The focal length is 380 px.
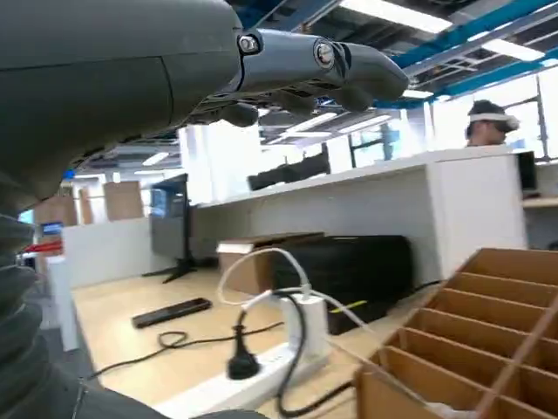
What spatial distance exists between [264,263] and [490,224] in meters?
0.492

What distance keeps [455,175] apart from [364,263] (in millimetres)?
235

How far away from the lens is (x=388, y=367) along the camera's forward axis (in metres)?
0.293

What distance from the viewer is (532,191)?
2475 millimetres

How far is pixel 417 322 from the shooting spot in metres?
0.312

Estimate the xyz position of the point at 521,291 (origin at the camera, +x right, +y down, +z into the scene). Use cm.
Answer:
(18.9, 6.4, 27.9)

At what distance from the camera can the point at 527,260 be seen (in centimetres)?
29.9

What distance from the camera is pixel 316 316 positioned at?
17.17 inches

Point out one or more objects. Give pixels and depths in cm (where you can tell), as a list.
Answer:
- white power strip (272, 367)
- organizer (526, 341): 22.6 cm

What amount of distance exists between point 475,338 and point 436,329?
3.7 cm

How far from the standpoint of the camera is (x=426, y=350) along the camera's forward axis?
28.2 cm

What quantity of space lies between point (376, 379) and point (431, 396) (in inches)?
1.54

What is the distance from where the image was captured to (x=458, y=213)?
0.491 meters

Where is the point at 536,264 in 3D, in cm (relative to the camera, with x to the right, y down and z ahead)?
(21.2, 4.5, 29.3)

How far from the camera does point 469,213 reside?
0.504m
